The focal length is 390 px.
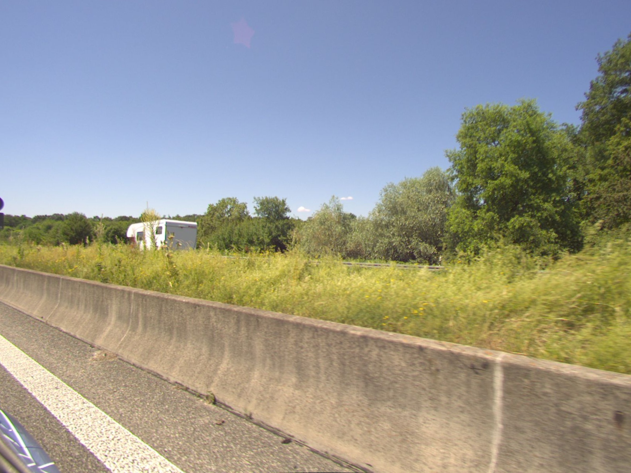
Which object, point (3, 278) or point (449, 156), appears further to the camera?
point (449, 156)

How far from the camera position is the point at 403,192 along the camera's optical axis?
120ft

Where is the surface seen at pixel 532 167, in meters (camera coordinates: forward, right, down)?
(25.41, 14.26, -4.42)

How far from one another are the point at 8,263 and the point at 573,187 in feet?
99.5

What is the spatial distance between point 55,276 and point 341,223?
110 feet

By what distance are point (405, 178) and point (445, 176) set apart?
7435 millimetres

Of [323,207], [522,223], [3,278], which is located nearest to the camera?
[3,278]

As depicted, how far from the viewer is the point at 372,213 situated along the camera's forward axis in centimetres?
3552

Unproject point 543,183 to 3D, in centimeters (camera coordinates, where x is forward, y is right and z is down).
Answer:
(2547, 1499, -342)

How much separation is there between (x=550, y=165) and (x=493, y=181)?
4.55m

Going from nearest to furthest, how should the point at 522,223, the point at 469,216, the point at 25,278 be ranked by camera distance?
1. the point at 25,278
2. the point at 522,223
3. the point at 469,216

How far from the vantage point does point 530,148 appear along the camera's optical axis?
25686 millimetres

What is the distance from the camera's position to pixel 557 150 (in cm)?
2531

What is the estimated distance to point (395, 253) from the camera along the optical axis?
33958 mm

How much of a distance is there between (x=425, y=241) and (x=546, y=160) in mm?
12090

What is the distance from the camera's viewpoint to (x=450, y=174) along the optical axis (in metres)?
30.9

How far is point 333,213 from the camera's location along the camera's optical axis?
38.7 m

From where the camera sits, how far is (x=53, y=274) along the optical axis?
826 cm

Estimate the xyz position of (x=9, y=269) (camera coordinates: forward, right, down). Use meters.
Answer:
(10.14, -7.69, 0.81)

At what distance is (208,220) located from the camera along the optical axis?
7967 cm

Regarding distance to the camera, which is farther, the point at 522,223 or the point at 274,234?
the point at 274,234

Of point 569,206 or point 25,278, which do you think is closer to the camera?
point 25,278

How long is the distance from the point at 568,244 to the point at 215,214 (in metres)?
65.7
